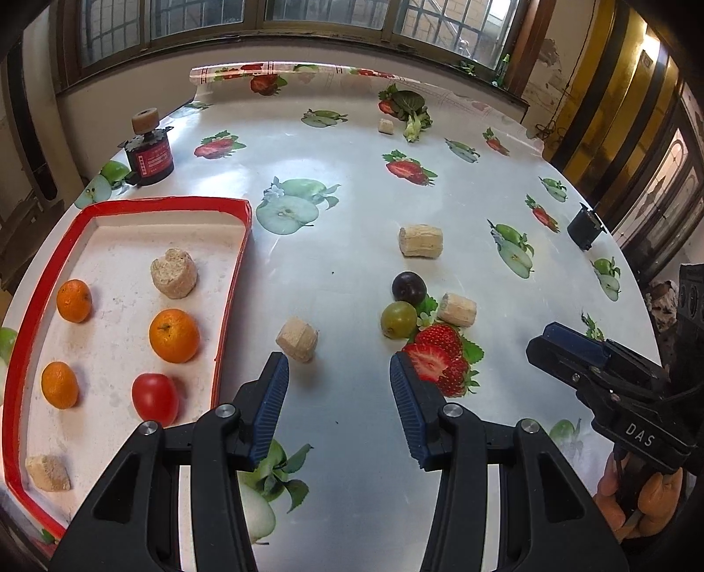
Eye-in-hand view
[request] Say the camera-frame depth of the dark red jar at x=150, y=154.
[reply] About 23.0 cm
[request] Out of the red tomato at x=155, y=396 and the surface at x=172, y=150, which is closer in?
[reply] The red tomato at x=155, y=396
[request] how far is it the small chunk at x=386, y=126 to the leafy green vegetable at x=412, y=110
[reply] About 10.6 cm
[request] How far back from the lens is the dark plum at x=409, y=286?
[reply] About 19.8 cm
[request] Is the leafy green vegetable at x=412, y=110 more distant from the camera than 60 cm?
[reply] Nope
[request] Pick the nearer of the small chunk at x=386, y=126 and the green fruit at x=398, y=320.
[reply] The green fruit
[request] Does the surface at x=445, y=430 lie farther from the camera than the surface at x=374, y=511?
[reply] Nope
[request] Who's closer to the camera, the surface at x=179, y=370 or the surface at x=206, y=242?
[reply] The surface at x=179, y=370
